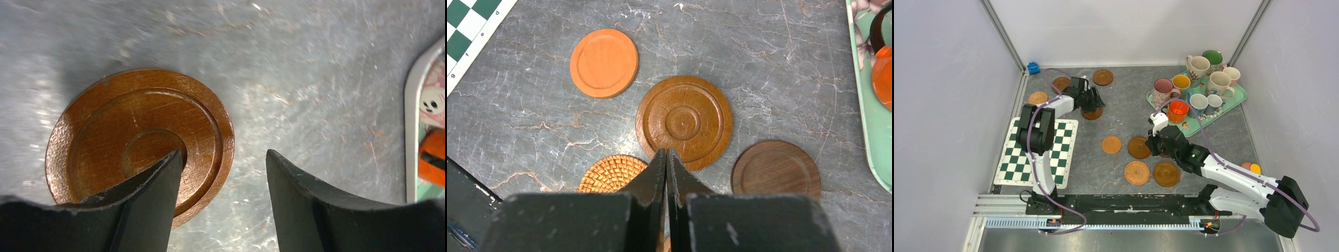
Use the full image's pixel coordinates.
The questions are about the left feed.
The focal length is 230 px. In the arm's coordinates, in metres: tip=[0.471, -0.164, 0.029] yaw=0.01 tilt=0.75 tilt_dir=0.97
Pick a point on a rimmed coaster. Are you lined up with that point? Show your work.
Rimmed coaster: pixel (136, 142)
Spot straight below the gripper: (215, 149)
Gap right in the picture: about -0.051 m
Gap up in the picture: about 0.015 m
Picture right, in the arm's axes = (cos(yaw), sin(yaw)) = (cos(0.01), sin(0.01)) = (1.000, 0.010)
Picture up, in the arm's axes = (-sin(yaw), cos(yaw)) = (-0.010, 1.000)
Move = gap right * picture right + gap up * picture up = -0.051 * (1.000, 0.010) + 0.015 * (-0.010, 1.000) = (-0.051, 0.014) m
Goal = tip + move = (0.471, -0.164) + (-0.051, 0.014) = (0.420, -0.150) m
Length of the move = sqrt((-0.051)^2 + 0.014^2) = 0.053 m
Lined up (within 0.02 m)? 0.053 >= 0.02, so no
